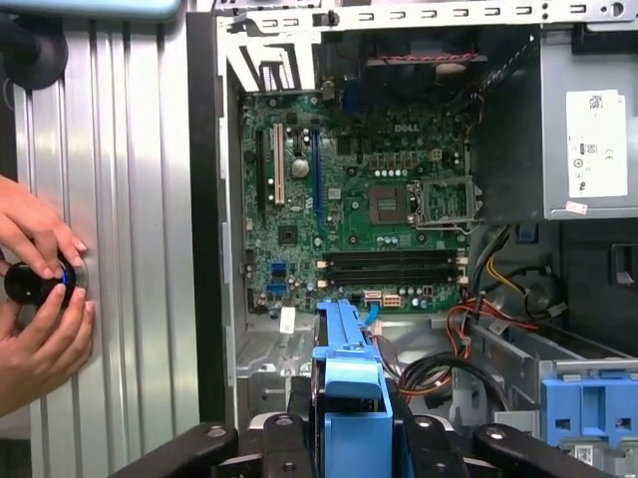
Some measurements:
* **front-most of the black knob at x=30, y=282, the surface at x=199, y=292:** The surface at x=199, y=292
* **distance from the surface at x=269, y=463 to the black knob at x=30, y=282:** 439 mm
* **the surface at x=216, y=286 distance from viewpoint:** 284 mm
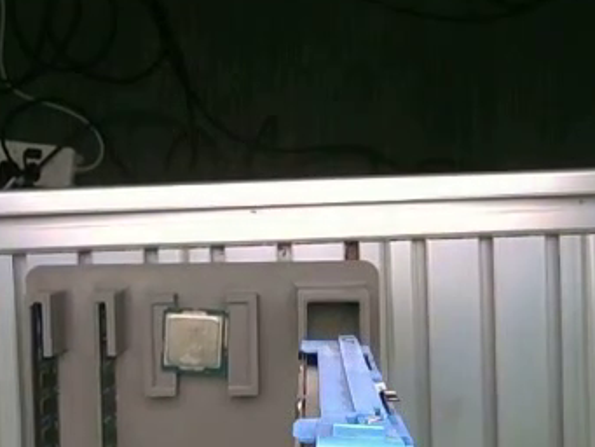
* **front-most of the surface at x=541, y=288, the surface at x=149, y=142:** The surface at x=541, y=288
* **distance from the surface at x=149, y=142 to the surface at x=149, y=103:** 69 mm
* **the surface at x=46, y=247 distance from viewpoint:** 414 mm
